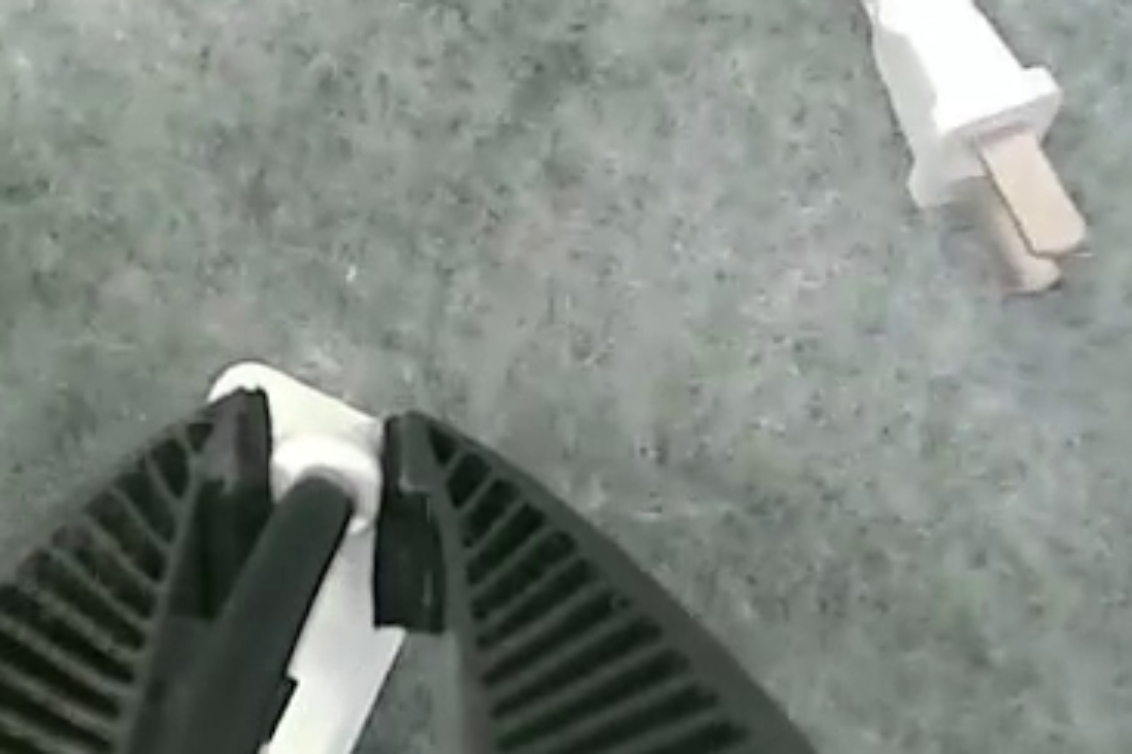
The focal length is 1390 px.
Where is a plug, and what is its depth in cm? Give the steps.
Pixel: (972, 109)
Endpoints: (891, 106), (1024, 66)
Apparent size = √((1024 − 891)² + (106 − 66)²) = 139 px
Real size ≈ 1.6 cm
Depth = focal length × real size ÷ apparent size = 1390 × 1.6 ÷ 139 = 16.0 cm
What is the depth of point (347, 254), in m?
0.169
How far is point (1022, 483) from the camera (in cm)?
16.1
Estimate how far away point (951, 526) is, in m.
0.160
